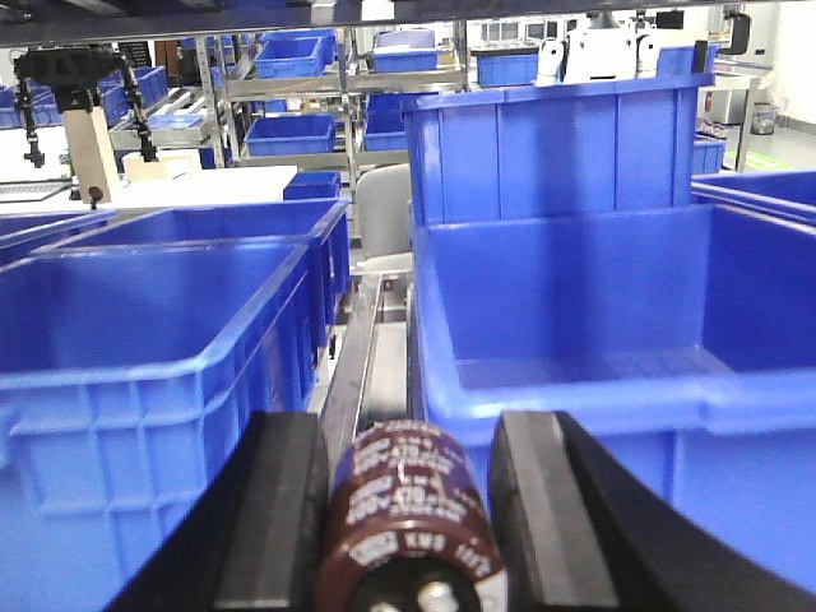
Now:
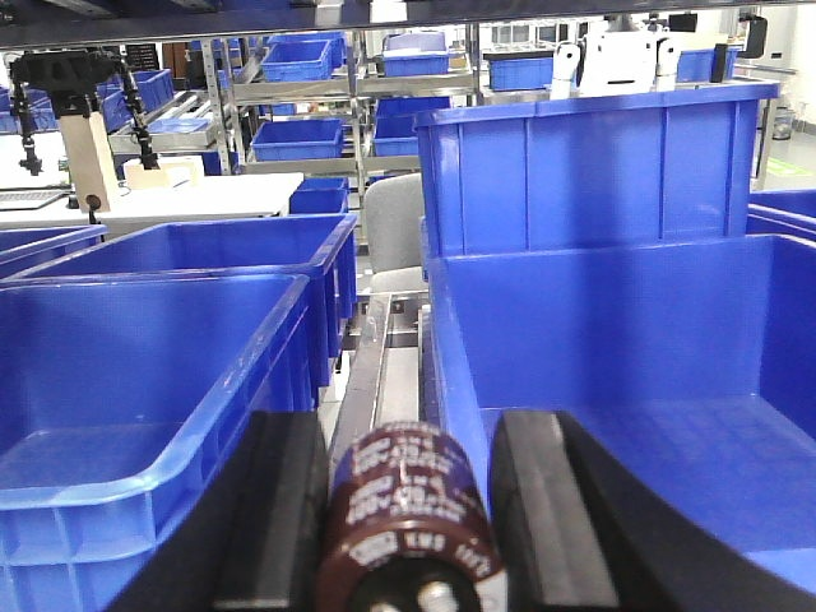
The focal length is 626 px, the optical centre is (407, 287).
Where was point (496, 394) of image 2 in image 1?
[473, 349]
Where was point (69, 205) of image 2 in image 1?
[71, 197]
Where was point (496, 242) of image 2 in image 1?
[473, 215]
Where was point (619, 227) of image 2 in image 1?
[580, 200]
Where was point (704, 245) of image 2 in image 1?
[653, 214]
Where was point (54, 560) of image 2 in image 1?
[125, 425]
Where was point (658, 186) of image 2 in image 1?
[614, 164]
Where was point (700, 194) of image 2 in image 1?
[650, 171]
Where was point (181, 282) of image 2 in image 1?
[195, 250]
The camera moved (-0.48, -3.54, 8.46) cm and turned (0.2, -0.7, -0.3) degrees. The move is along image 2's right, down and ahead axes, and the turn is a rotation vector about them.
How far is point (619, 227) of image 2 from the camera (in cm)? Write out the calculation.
Same point in image 1: (580, 200)
Lens distortion: small
Corrected for the turn = (580, 200) rotated by (-0.2, 0.7, 0.3) degrees = (589, 203)
Parallax in x = 589 - 619 = -30 px
Pixels from centre = 589 - 407 = 182 px
Depth = (focal length * move right - pixels from centre * move ahead) / parallax = (626 * (-0.48) - 182 * 8.46) / (-30) = (-300.48 - 1539.72) / (-30) = -1840.2 / (-30) = 61.3 cm
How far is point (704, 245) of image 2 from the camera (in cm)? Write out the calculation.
Same point in image 1: (653, 214)
Lens distortion: small
Corrected for the turn = (653, 214) rotated by (-0.2, 0.7, 0.3) degrees = (662, 217)
Parallax in x = 662 - 704 = -42 px
Pixels from centre = 662 - 407 = 255 px
Depth = (focal length * move right - pixels from centre * move ahead) / parallax = (626 * (-0.48) - 255 * 8.46) / (-42) = (-300.48 - 2157.3) / (-42) = -2457.78 / (-42) = 58.5 cm
